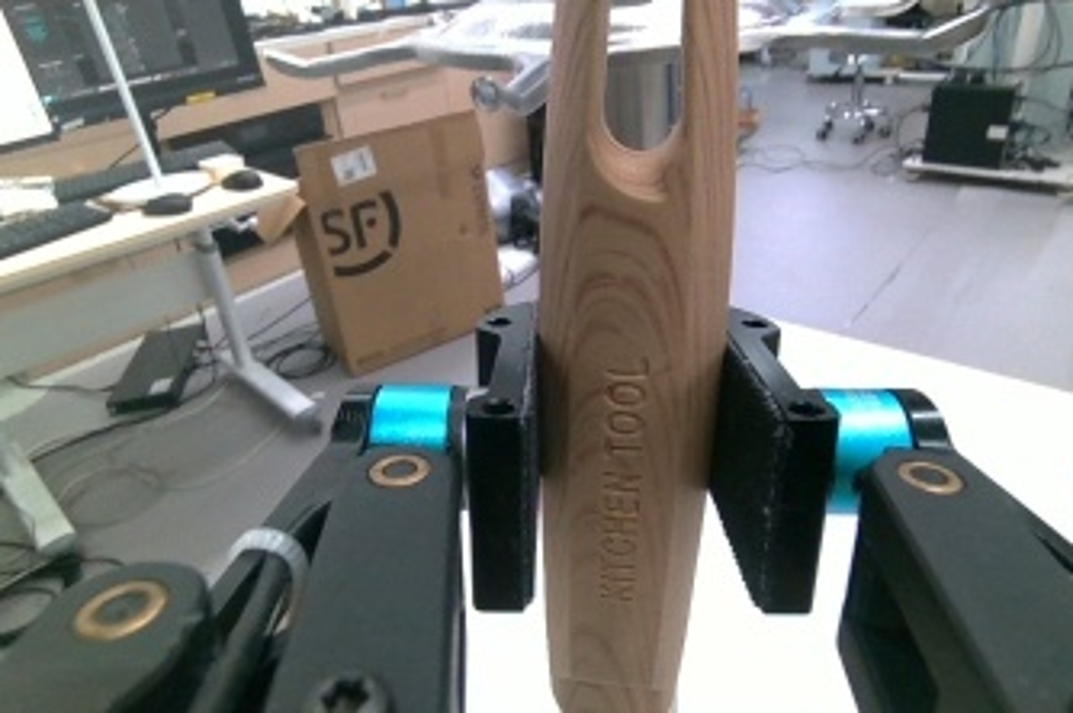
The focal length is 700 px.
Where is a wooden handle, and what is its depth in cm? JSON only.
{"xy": [634, 255], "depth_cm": 8.6}
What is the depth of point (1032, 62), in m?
2.972
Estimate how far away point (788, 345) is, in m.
0.773
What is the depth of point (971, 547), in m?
0.060
